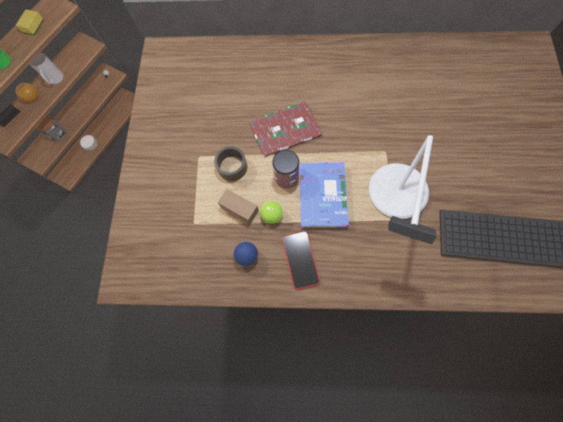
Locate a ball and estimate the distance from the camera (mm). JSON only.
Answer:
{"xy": [245, 254], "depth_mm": 864}

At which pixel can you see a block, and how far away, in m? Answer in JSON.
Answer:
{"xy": [238, 206], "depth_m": 0.923}

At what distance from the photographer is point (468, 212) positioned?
93.0 centimetres

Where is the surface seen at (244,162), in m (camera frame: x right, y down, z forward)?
(-0.108, -0.140, 0.961)

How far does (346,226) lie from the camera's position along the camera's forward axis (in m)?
0.939

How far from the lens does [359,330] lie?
1554 mm

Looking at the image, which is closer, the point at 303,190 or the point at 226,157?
the point at 303,190

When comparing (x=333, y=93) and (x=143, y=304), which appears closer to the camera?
(x=143, y=304)

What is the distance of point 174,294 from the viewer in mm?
905

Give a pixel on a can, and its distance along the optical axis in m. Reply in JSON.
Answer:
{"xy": [286, 169], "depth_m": 0.882}

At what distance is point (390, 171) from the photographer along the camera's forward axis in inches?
38.10

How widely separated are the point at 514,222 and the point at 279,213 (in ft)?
2.123

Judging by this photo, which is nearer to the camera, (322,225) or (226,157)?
(322,225)

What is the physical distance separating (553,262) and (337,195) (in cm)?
59.5

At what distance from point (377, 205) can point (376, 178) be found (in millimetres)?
82

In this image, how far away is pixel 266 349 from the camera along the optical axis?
154.5cm

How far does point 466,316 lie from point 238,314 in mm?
1082

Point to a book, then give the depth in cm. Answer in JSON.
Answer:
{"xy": [323, 195], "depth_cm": 94.4}

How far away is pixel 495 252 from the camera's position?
888mm

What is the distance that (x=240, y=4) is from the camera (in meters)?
1.052

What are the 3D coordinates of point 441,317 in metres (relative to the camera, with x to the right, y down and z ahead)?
(0.755, 0.503, 1.556)
